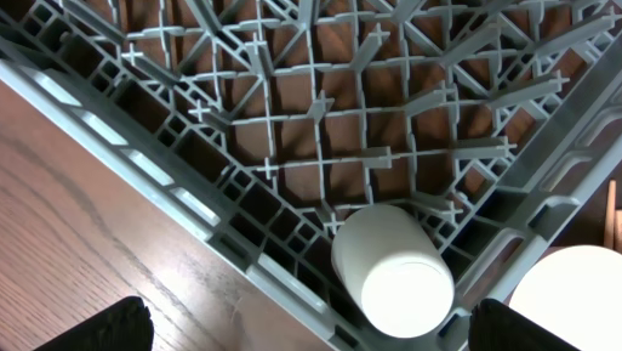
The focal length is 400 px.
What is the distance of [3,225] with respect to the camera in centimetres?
32.3

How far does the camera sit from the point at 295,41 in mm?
317

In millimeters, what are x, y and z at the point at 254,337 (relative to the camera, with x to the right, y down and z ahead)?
(-49, 139, 336)

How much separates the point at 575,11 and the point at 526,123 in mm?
97

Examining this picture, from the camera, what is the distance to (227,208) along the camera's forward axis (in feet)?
0.978

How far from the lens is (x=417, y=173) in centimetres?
33.1

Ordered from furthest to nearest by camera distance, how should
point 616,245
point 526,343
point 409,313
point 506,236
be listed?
point 616,245 → point 506,236 → point 409,313 → point 526,343

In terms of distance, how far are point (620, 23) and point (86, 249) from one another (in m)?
0.486

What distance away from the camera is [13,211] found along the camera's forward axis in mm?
323

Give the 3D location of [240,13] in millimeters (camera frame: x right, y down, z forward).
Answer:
(-56, -129, 316)

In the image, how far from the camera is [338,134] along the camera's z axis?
330 millimetres

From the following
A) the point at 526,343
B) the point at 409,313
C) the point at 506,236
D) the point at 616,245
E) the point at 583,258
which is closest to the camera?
the point at 526,343

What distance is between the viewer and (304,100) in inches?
12.86

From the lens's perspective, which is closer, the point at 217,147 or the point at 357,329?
the point at 357,329

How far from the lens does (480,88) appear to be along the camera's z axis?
0.323 meters

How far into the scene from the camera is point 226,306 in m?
0.334

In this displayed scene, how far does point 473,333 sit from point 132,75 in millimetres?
303

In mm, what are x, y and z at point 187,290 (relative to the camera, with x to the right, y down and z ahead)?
(-106, 98, 332)

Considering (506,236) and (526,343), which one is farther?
(506,236)

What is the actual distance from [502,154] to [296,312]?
0.163 metres

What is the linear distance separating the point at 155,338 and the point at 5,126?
216 mm

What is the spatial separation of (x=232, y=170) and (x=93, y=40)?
0.148 m
